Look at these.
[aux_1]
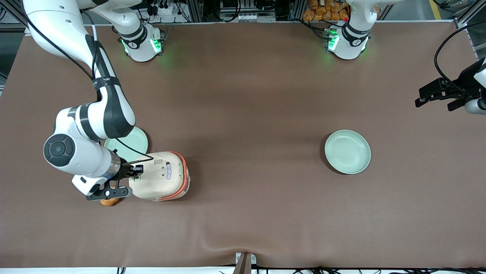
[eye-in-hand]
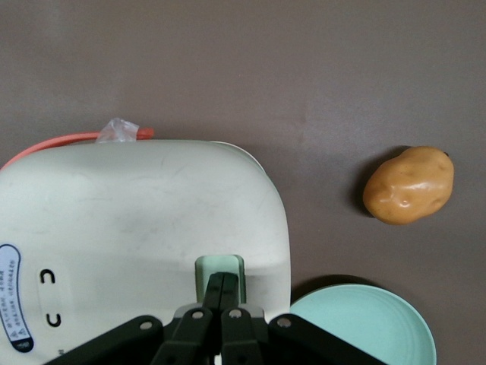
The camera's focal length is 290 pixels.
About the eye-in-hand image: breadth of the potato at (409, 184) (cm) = 9.1
